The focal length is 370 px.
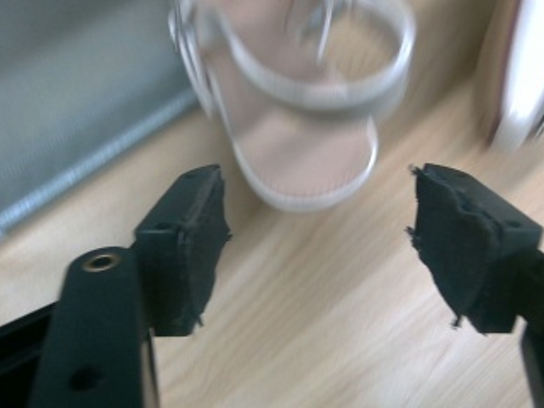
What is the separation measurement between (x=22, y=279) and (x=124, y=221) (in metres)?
0.056

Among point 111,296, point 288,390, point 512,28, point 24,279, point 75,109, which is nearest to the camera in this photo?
point 111,296

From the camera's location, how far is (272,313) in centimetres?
18.2

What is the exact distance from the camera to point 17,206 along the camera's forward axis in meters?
0.196

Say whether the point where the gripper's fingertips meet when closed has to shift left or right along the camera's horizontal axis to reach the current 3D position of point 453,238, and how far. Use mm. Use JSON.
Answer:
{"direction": "right", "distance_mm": 32}

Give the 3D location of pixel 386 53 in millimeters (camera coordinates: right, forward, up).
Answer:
(71, 222, 93)

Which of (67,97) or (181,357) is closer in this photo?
(181,357)

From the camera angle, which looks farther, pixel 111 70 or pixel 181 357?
pixel 111 70

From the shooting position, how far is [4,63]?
226 millimetres

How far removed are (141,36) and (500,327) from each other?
236 millimetres

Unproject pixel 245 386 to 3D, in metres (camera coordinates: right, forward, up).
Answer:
(-0.012, 0.173, -0.086)

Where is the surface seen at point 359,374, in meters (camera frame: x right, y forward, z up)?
(0.042, 0.172, -0.081)

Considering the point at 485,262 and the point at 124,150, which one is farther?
the point at 124,150

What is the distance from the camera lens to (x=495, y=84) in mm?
150

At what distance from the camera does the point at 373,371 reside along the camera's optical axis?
0.172 metres

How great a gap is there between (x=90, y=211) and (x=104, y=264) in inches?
5.50

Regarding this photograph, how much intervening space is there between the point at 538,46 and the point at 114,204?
0.210 m

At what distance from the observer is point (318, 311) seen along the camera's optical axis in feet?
0.594

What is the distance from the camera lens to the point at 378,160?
20.2 cm

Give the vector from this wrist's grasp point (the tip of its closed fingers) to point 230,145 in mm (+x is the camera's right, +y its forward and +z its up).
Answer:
(-35, 101, 28)

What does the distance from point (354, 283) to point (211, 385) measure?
8.4 cm

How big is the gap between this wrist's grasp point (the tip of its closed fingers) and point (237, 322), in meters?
0.101

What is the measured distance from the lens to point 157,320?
0.082 m

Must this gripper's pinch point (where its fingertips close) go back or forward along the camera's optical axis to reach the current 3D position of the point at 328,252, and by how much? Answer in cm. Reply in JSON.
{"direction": "forward", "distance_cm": 8.2}

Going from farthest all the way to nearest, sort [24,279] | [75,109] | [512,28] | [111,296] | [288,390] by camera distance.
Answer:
[75,109], [24,279], [288,390], [512,28], [111,296]

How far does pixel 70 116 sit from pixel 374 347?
0.205 metres

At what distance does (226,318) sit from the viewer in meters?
0.182
